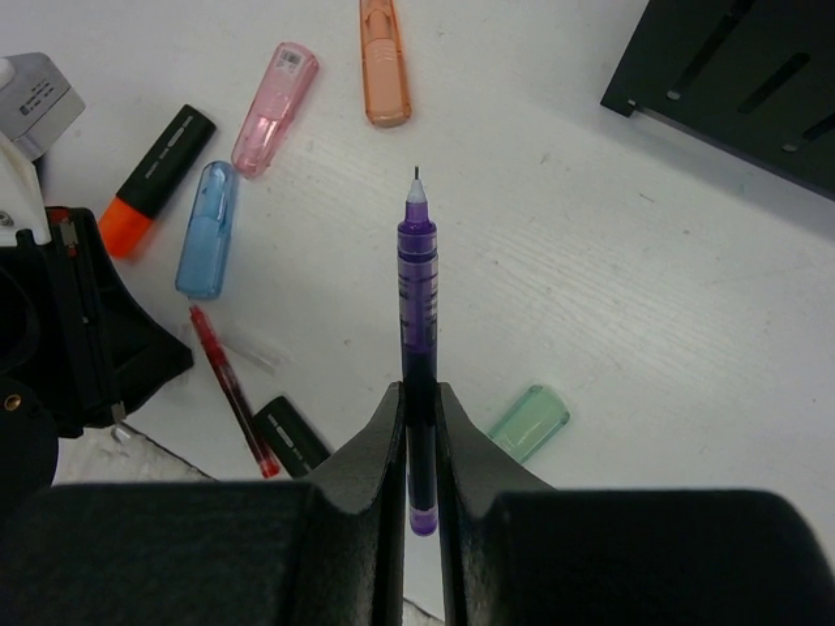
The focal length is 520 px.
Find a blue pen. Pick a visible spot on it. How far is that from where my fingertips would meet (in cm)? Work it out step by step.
Where the fingertips would meet: at (422, 382), depth ≈ 14.9 cm
Blue pen: at (201, 270), depth ≈ 30.8 cm
Forward = object depth − fingertip depth = 30.8 − 14.9 = 15.9 cm
Right of the fingertips ≈ -13.5 cm
Down from the fingertips ≈ -4.8 cm
Distance = √(forward² + right² + down²) = √(15.9² + (-13.5)² + (-4.8)²) = 21.4 cm
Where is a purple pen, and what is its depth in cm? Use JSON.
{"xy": [415, 231], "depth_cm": 11.6}
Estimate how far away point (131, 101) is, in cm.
33.4
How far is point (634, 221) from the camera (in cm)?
29.6
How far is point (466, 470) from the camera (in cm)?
8.5
